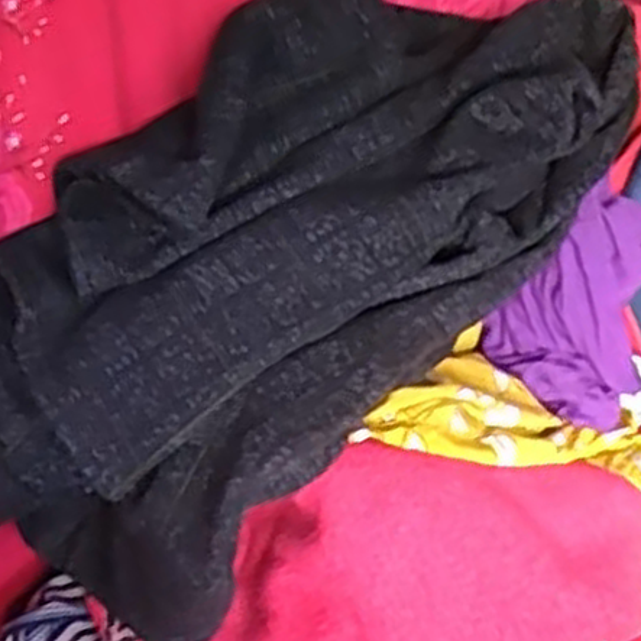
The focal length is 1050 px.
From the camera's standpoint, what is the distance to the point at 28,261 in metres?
0.542

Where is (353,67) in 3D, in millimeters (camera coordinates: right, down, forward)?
(18, -143, 588)

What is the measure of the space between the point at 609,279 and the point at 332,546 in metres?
0.225

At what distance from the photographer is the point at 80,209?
53.8 centimetres

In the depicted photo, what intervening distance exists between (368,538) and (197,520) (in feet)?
0.270

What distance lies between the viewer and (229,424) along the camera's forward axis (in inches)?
20.22

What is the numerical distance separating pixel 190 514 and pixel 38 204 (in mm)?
186

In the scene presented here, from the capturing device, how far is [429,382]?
54.6 cm

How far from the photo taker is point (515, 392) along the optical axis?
1.907 ft

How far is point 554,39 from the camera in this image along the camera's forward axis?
623 mm

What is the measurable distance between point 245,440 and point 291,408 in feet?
0.089

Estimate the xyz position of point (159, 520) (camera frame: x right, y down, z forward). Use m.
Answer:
(-0.080, 0.098, 0.516)

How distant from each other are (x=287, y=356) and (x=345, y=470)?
0.062m

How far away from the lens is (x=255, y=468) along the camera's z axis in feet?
1.594

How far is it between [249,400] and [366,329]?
7.0 centimetres

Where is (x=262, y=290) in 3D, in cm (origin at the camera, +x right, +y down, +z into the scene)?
(-3.0, -1.6, 52.9)

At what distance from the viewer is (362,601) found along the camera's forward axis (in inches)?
19.97

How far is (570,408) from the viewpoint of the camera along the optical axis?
1.954 ft
